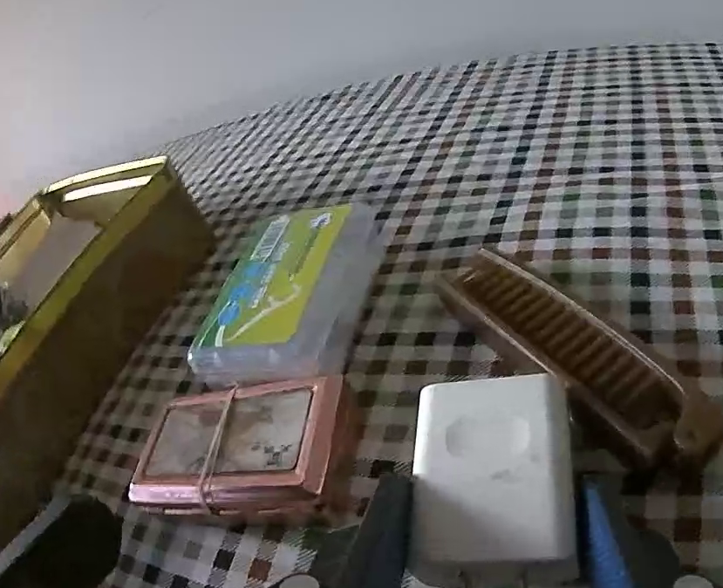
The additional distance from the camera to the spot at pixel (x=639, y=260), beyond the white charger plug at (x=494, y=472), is 2 inches.
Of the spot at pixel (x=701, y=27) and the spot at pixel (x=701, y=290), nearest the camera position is the spot at pixel (x=701, y=290).
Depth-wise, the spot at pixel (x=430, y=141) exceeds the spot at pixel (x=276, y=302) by 4 inches.
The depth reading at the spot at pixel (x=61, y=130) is 20 inches.
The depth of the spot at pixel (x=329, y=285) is 7 inches.
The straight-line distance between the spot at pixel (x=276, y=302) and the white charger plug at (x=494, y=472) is 4 inches.
